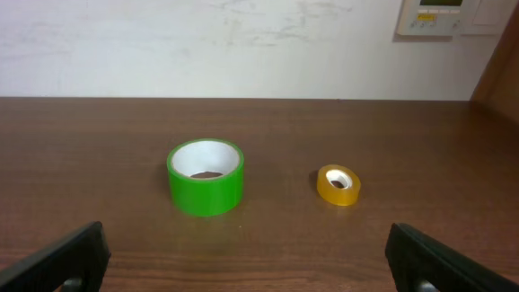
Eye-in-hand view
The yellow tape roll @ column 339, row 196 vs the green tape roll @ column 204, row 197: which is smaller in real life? The yellow tape roll.
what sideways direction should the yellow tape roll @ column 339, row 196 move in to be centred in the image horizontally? Left.
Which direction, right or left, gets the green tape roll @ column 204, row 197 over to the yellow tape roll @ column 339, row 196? Right.
